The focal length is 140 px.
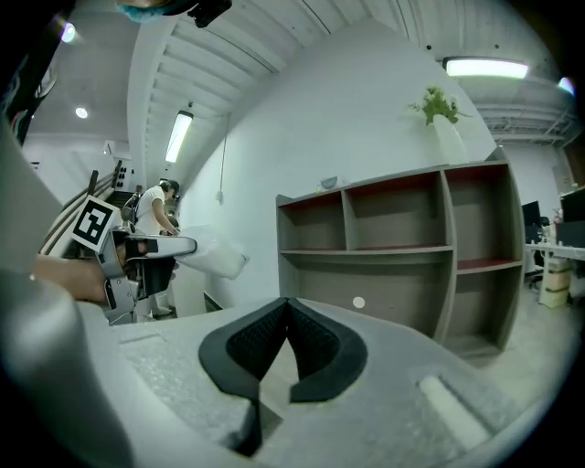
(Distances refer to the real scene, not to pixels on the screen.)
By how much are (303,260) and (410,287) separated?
1.573 feet

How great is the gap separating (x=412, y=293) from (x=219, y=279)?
1560 millimetres

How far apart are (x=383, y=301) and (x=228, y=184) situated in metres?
1.436

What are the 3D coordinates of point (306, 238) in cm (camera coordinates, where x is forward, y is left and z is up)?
(67.7, -7.0, -2.7)

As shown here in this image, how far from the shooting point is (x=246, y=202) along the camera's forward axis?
1.015 metres

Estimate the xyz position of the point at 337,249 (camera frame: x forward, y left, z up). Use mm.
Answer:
(577, -195, -71)

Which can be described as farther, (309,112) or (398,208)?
(309,112)

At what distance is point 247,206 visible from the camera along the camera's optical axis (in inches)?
39.58

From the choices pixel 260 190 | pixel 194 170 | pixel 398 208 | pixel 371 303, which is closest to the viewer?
pixel 398 208

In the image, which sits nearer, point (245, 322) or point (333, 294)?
point (245, 322)

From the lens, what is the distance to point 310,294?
649 millimetres

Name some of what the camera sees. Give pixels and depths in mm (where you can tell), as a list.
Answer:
- shelf [403,243]: 416 mm
- plant [443,111]
- pack [218,261]: 216 mm

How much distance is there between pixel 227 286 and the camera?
1223mm

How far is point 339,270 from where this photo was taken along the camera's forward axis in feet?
1.856

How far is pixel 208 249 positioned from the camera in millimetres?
206

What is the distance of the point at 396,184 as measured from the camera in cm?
37.1

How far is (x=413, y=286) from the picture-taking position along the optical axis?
384mm

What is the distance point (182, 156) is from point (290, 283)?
297.1 cm
